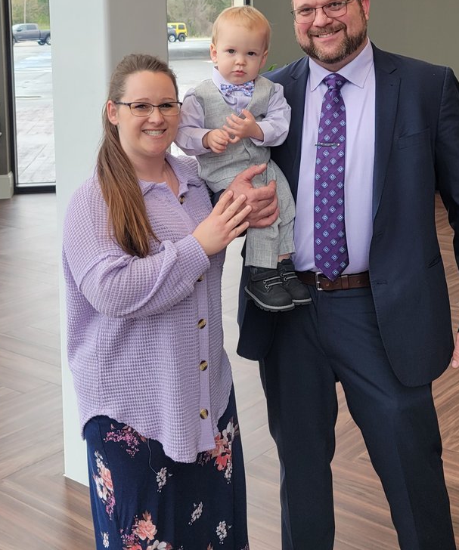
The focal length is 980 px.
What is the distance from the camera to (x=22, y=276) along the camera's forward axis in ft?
21.6

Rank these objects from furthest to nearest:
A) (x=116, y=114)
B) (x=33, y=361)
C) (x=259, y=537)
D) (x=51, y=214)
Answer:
(x=51, y=214), (x=33, y=361), (x=259, y=537), (x=116, y=114)

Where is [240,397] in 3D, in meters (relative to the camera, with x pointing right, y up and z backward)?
(0.05, -0.54, -4.33)

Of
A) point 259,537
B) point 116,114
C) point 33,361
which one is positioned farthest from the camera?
point 33,361

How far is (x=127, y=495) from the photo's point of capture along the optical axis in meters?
2.18

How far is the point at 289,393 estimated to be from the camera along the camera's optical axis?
239 centimetres

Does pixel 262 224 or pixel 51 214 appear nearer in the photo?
pixel 262 224

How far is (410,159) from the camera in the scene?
217 centimetres

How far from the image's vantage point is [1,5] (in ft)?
30.4

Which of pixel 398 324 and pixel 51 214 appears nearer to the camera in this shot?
pixel 398 324

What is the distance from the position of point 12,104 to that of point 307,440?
7811 millimetres

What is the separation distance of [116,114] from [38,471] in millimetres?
2003

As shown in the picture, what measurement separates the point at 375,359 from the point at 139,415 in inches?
21.8

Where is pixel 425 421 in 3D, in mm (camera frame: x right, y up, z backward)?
(449, -336, -2236)

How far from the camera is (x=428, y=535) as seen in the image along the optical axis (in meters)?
2.25

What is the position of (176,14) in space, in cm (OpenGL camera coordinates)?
(-53, 260, -972)

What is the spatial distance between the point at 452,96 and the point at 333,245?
44 centimetres

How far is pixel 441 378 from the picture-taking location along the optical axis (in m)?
4.49

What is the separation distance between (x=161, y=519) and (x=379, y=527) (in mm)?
1210

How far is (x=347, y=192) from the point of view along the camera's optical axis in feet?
7.29

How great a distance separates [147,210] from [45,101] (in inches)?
316

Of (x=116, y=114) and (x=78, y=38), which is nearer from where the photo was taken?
(x=116, y=114)

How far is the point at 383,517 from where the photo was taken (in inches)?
129
